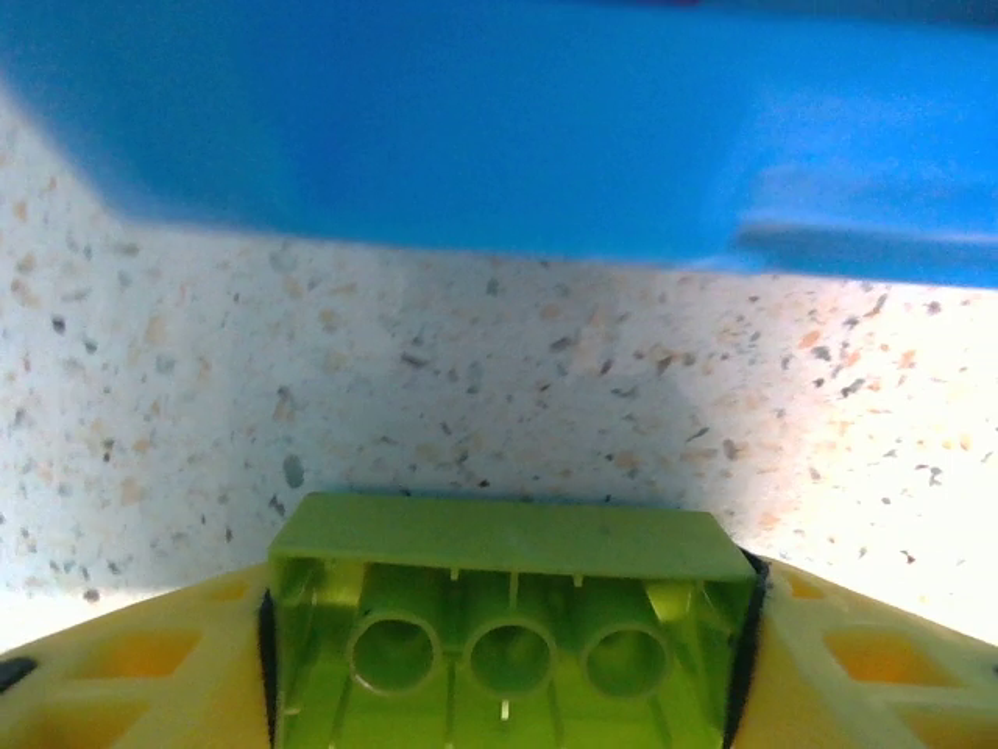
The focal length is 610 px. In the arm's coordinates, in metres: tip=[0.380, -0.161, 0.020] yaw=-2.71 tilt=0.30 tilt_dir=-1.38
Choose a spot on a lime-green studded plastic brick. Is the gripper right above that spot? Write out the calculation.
Lime-green studded plastic brick: pixel (502, 617)
Where the gripper would land: (507, 596)
Error right in the image ~ -0.001 m
Error up in the image ~ 0.004 m
Image right, in the arm's axes = (cos(yaw), sin(yaw)) = (cos(-2.71), sin(-2.71)) = (-0.908, -0.418)
Image up, in the arm's axes = (-sin(yaw), cos(yaw)) = (0.418, -0.908)
Move = error right * image right + error up * image up = -0.001 * (-0.908, -0.418) + 0.004 * (0.418, -0.908) = (0.003, -0.003) m
New position = tip + move = (0.380, -0.161) + (0.003, -0.003) = (0.383, -0.164) m
Length of the move = sqrt(0.003**2 + (-0.003)**2) = 0.004 m
Lined up (within 0.02 m)? 0.004 < 0.02, so yes
